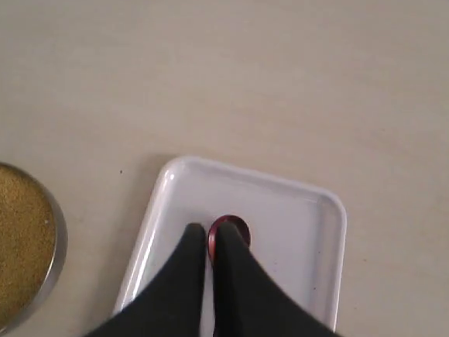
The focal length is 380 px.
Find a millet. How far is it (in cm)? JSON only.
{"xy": [1, 245], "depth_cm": 33.6}
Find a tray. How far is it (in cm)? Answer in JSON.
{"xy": [295, 221], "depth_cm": 39.9}
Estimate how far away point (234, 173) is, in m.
0.415
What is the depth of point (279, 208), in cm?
40.4
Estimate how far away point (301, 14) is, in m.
0.518
